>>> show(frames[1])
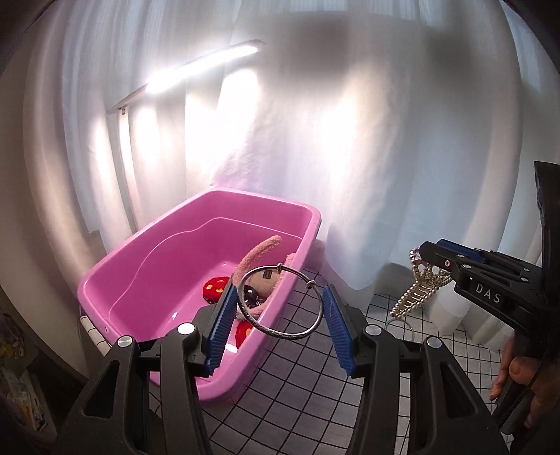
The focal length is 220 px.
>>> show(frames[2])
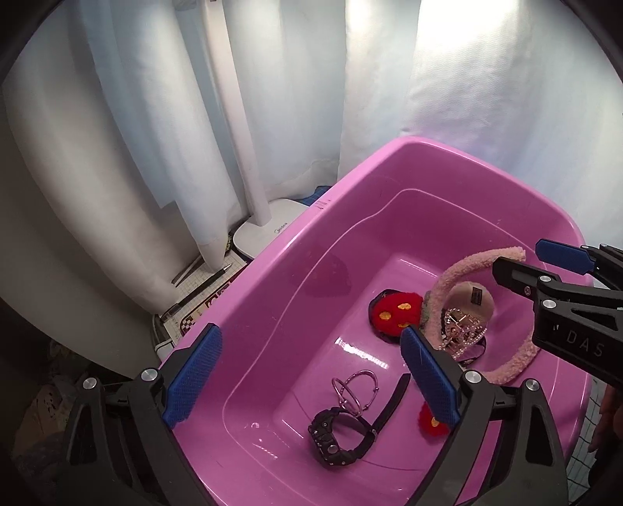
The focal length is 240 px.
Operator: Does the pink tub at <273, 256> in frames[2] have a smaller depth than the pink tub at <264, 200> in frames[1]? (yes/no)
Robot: Yes.
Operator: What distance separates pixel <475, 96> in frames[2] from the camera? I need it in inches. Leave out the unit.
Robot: 6
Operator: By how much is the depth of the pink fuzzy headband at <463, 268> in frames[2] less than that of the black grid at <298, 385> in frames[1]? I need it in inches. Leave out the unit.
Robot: 2
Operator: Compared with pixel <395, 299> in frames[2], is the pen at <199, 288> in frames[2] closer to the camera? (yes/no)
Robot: No.
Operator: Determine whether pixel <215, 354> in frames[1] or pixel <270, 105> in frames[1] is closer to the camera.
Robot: pixel <215, 354> in frames[1]
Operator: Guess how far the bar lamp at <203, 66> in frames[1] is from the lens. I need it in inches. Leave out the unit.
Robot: 9
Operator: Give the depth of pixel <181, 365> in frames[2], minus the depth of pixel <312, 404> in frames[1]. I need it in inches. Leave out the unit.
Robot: -7
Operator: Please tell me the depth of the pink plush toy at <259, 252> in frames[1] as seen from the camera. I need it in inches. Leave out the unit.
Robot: 17
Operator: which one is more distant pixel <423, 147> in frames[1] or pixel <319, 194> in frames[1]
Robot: pixel <319, 194> in frames[1]
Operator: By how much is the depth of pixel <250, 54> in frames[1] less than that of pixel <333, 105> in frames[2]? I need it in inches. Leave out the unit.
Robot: 3
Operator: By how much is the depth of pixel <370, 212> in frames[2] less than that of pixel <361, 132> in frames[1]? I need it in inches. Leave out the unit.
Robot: 2
